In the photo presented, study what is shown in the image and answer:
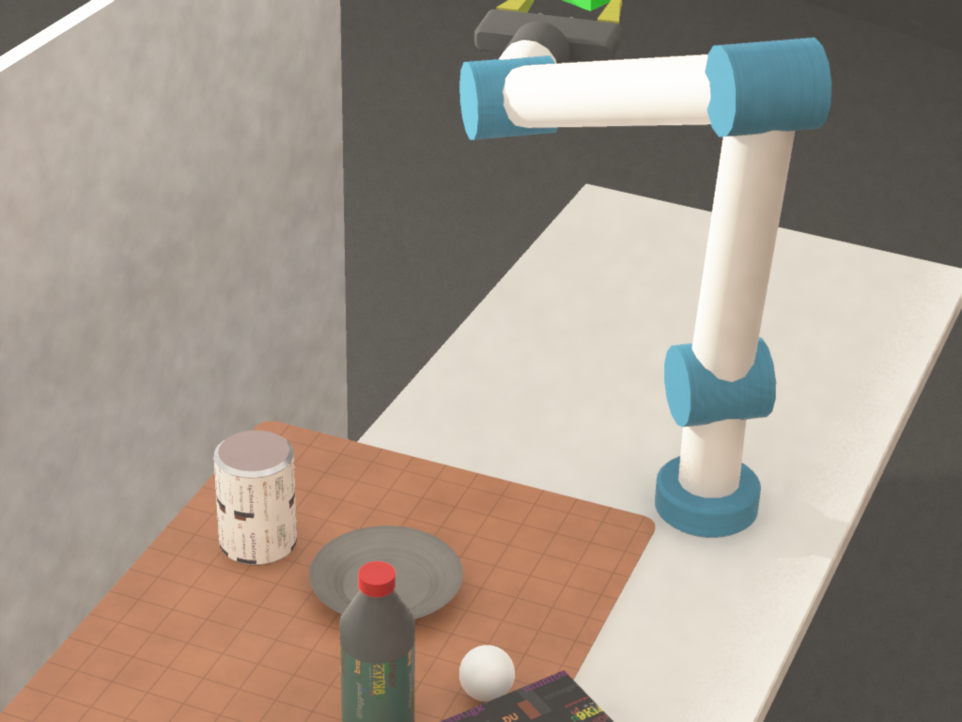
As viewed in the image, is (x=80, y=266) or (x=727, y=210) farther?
(x=80, y=266)

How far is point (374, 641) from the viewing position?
160.1cm

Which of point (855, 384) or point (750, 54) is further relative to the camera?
point (855, 384)

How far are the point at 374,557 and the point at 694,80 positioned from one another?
1.780 feet

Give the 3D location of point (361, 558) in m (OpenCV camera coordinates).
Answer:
(-0.114, 0.187, 1.878)

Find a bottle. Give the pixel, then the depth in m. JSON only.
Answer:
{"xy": [378, 651], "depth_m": 1.603}

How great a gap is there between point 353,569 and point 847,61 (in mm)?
2900

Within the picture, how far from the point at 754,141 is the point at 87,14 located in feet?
2.498

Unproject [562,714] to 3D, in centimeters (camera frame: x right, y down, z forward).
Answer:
(6.8, 29.6, 165.8)

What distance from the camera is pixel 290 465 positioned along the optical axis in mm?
1838

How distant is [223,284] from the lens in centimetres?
247.2

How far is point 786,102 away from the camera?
165.2cm

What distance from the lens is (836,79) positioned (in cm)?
438.4

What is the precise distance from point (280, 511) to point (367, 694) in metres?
0.273

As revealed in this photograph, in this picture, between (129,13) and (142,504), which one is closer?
(129,13)

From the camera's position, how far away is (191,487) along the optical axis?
2.526 metres

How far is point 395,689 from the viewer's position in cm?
163.1

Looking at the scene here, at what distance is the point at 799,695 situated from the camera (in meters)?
2.698

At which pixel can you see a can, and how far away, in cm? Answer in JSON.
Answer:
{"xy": [256, 497], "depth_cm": 182.7}
